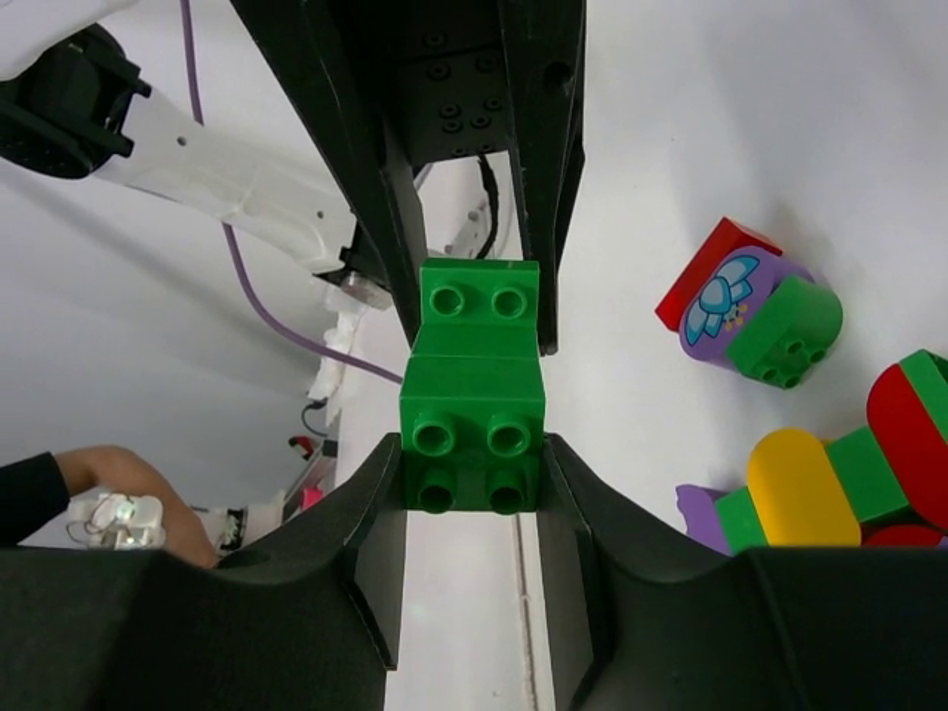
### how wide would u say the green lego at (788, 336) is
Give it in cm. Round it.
4 cm

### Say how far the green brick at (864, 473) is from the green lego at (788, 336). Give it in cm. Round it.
7 cm

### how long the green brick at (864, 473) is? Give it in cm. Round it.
3 cm

